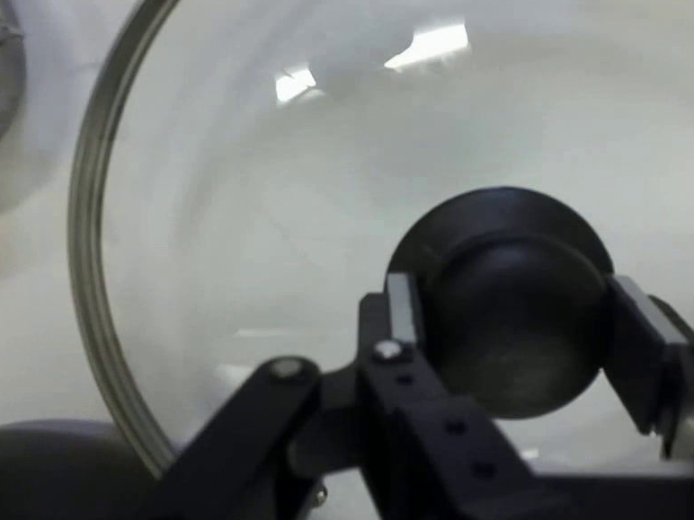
Compute the depth of the lid at (240,188) in camera coordinates. Report lengths in mm. 254 mm.
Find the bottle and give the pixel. Not visible.
Tell me how far into the scene point (298,445) sits, measured from the camera. Report lengths in mm. 112 mm.
